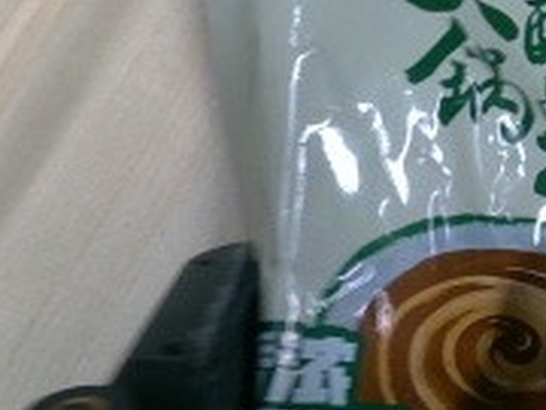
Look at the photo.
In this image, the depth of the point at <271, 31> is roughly 0.096 m.
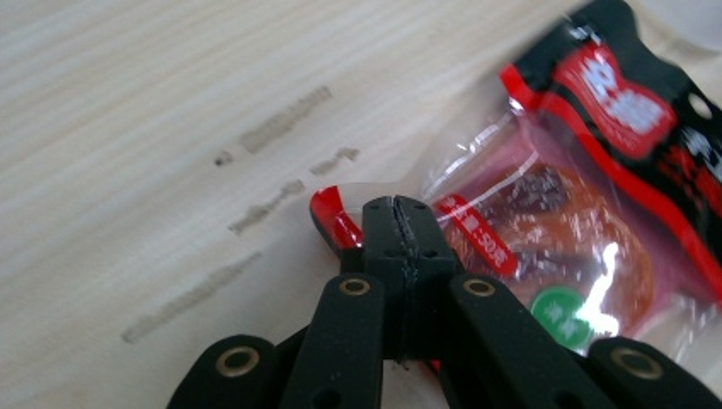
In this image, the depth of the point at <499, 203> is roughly 0.108 m.
